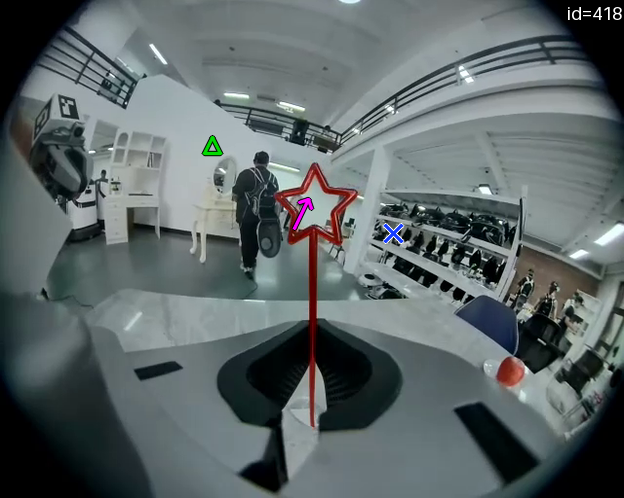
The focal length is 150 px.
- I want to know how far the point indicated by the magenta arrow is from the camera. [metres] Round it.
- 5.5 m
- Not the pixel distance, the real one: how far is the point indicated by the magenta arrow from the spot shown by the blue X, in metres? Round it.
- 3.7 m
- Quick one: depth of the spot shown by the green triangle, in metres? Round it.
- 2.1 m
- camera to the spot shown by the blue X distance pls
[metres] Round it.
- 2.6 m
